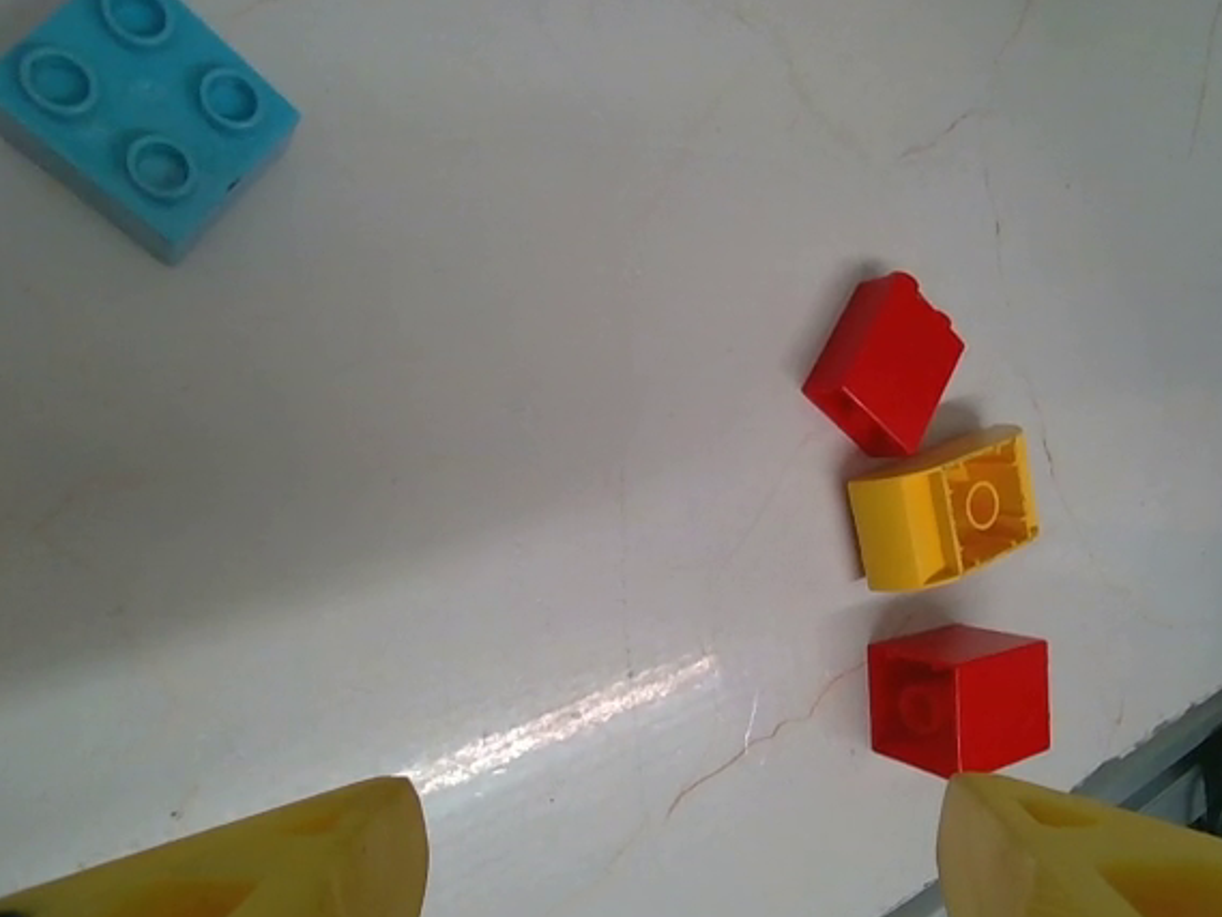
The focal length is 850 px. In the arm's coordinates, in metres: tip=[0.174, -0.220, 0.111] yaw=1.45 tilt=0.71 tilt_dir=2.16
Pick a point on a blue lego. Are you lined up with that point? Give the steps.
Blue lego: pixel (123, 97)
Spot straight below the gripper: (424, 674)
Offset right in the picture ≈ -0.051 m
Offset up in the picture ≈ 0.099 m
Picture right, in the arm's axes = (cos(yaw), sin(yaw)) = (cos(1.45), sin(1.45)) = (0.121, 0.993)
Picture up, in the arm's axes = (-sin(yaw), cos(yaw)) = (-0.993, 0.121)
Move = offset right * picture right + offset up * picture up = -0.051 * (0.121, 0.993) + 0.099 * (-0.993, 0.121) = (-0.104, -0.039) m
New position = tip + move = (0.174, -0.220) + (-0.104, -0.039) = (0.070, -0.259) m
Length of the move = sqrt((-0.104)^2 + (-0.039)^2) = 0.111 m
Lined up (within 0.02 m)? 0.111 >= 0.02, so no
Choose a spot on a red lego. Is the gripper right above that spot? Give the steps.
Red lego: pixel (883, 372)
Spot straight below the gripper: (424, 674)
Offset right in the picture ≈ 0.116 m
Offset up in the picture ≈ 0.067 m
Picture right, in the arm's axes = (cos(yaw), sin(yaw)) = (cos(1.45), sin(1.45)) = (0.121, 0.993)
Picture up, in the arm's axes = (-sin(yaw), cos(yaw)) = (-0.993, 0.121)
Move = offset right * picture right + offset up * picture up = 0.116 * (0.121, 0.993) + 0.067 * (-0.993, 0.121) = (-0.052, 0.123) m
New position = tip + move = (0.174, -0.220) + (-0.052, 0.123) = (0.122, -0.097) m
Length of the move = sqrt((-0.052)^2 + 0.123^2) = 0.134 m
Lined up (within 0.02 m)? 0.134 >= 0.02, so no
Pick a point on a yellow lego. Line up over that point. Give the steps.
Yellow lego: pixel (935, 516)
Spot straight below the gripper: (424, 674)
Offset right in the picture ≈ 0.131 m
Offset up in the picture ≈ 0.030 m
Picture right, in the arm's axes = (cos(yaw), sin(yaw)) = (cos(1.45), sin(1.45)) = (0.121, 0.993)
Picture up, in the arm's axes = (-sin(yaw), cos(yaw)) = (-0.993, 0.121)
Move = offset right * picture right + offset up * picture up = 0.131 * (0.121, 0.993) + 0.030 * (-0.993, 0.121) = (-0.014, 0.134) m
New position = tip + move = (0.174, -0.220) + (-0.014, 0.134) = (0.160, -0.086) m
Length of the move = sqrt((-0.014)^2 + 0.134^2) = 0.135 m
Already lined up (within 0.02 m)? 0.135 >= 0.02, so no
